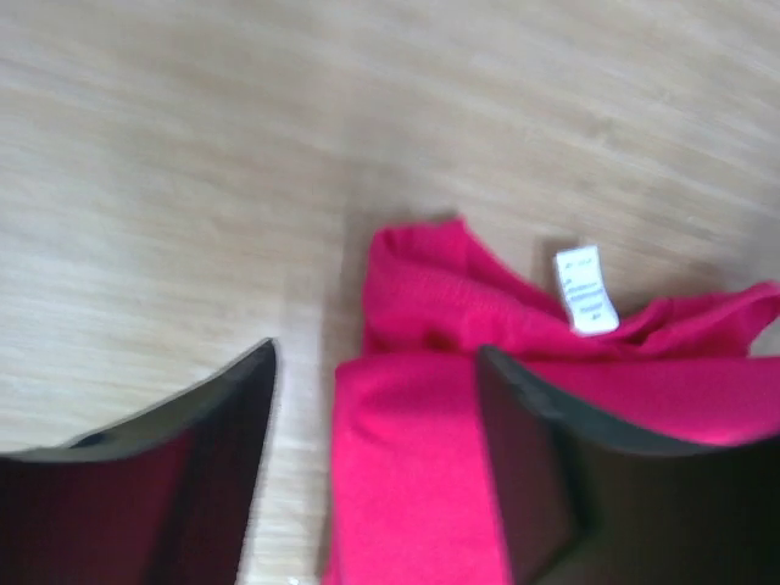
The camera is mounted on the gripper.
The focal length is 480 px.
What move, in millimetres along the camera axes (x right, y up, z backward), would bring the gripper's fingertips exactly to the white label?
[97, 11, -74]

